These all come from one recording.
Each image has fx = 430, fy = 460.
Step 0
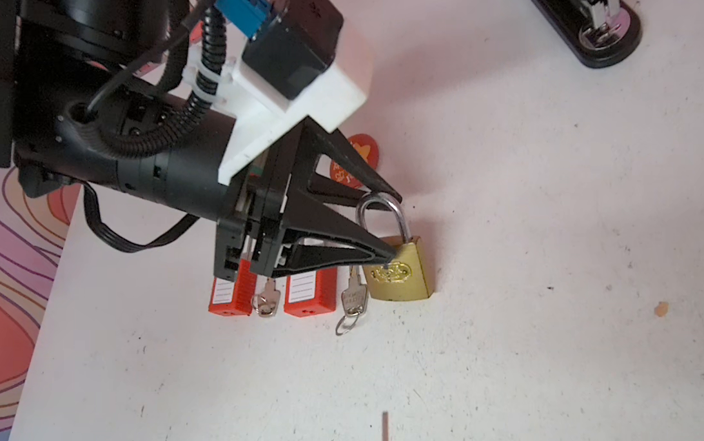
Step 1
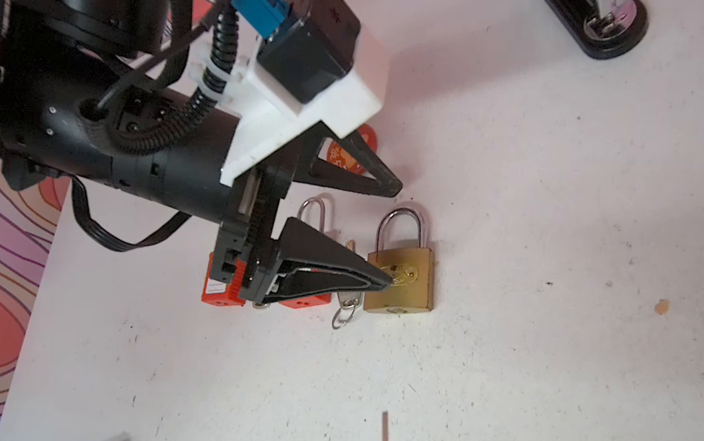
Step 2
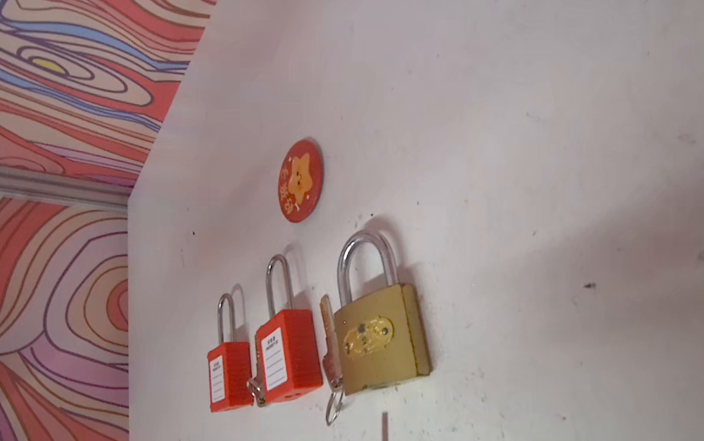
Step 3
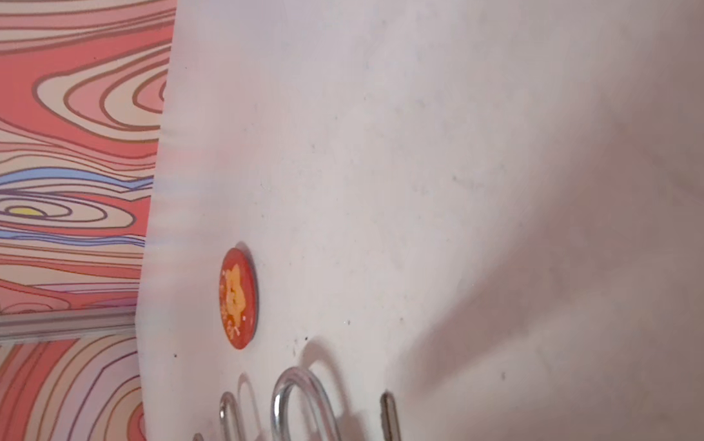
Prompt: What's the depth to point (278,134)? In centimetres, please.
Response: 19.1

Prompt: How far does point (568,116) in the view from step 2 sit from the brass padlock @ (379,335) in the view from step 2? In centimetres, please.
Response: 11.0

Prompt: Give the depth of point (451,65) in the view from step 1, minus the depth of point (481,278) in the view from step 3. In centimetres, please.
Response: 26.0

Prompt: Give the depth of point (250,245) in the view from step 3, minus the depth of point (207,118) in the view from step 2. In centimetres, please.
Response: -25.1

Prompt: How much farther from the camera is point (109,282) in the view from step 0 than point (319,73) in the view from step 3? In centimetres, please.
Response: 42.8

